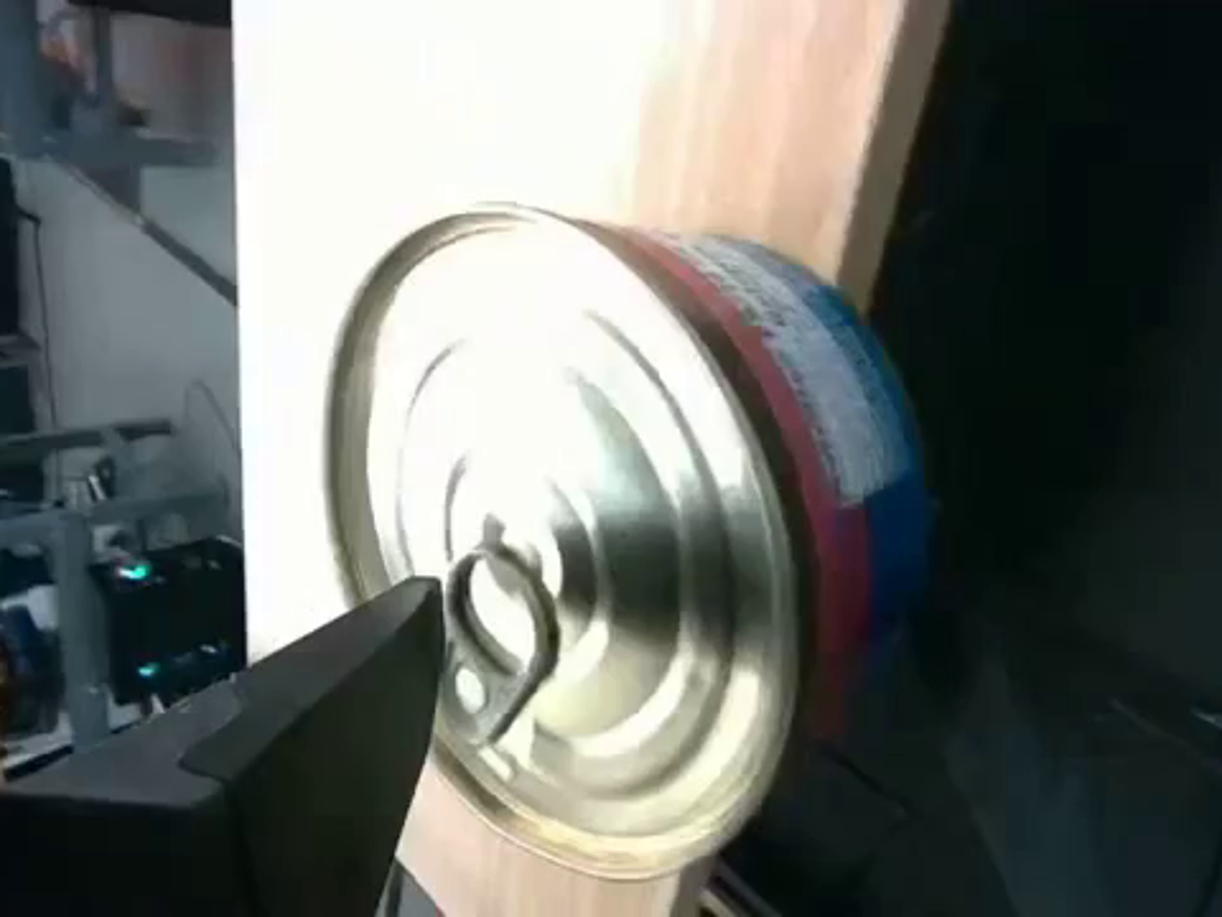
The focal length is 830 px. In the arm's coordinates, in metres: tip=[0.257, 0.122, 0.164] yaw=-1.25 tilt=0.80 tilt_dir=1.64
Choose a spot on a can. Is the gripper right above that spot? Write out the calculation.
Can: pixel (625, 449)
Where the gripper would land: (681, 609)
Error right in the picture ≈ 0.003 m
Error up in the picture ≈ 0.023 m
Picture right, in the arm's axes = (cos(yaw), sin(yaw)) = (cos(-1.25), sin(-1.25)) = (0.315, -0.949)
Picture up, in the arm's axes = (-sin(yaw), cos(yaw)) = (0.949, 0.315)
Move = error right × picture right + error up × picture up = 0.003 × (0.315, -0.949) + 0.023 × (0.949, 0.315) = (0.023, 0.004) m
Goal = tip + move = (0.257, 0.122) + (0.023, 0.004) = (0.280, 0.126) m
Length of the move = √(0.023² + 0.004²) = 0.023 m
Lined up (within 0.02 m)? 0.023 ≥ 0.02, so no
